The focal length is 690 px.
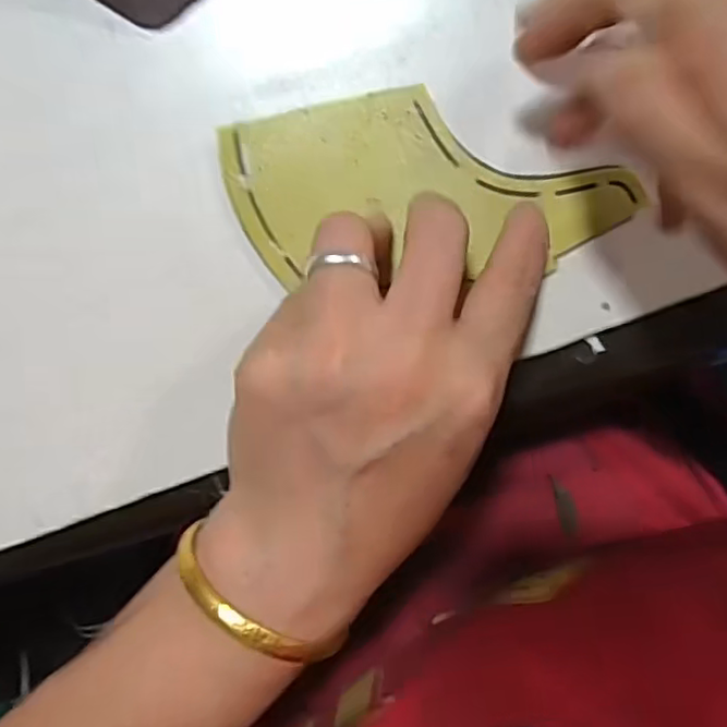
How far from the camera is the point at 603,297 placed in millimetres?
258

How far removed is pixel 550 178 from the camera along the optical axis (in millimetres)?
249

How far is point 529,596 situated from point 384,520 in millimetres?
52

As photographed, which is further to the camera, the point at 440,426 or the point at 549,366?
the point at 549,366

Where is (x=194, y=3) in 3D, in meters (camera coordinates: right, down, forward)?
(-0.062, -0.132, 0.251)

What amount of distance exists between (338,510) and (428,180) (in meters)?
0.125

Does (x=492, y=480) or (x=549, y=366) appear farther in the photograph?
(x=492, y=480)

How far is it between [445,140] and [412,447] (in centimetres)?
11.9

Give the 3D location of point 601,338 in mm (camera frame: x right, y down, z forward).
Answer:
(94, -10, 265)

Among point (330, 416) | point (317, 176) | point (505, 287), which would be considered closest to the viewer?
point (330, 416)

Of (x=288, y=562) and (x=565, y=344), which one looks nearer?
(x=288, y=562)

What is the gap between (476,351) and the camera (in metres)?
0.201

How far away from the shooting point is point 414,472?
204 mm

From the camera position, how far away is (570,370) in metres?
0.268

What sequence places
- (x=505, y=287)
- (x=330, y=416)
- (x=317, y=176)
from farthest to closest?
(x=317, y=176) > (x=505, y=287) > (x=330, y=416)

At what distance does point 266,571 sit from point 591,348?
0.147 m

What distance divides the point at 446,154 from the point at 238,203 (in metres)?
0.080

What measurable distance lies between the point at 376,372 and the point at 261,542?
0.065 metres

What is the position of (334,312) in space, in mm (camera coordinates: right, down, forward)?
(-8, -15, 198)

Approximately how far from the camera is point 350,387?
7.60 inches

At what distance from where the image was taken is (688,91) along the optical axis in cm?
16.2

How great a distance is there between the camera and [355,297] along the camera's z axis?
0.660ft

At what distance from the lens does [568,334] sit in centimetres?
26.2
